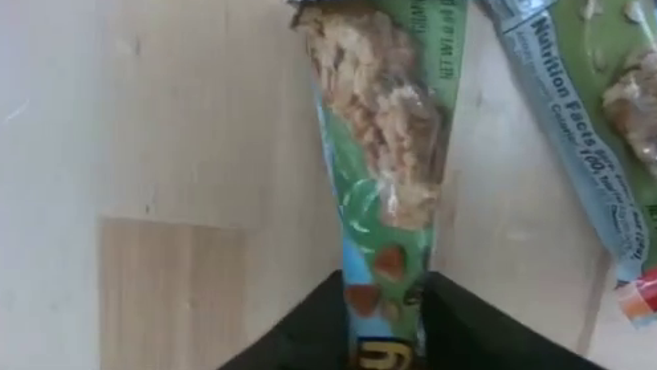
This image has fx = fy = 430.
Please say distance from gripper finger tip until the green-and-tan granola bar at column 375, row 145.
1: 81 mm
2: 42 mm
2
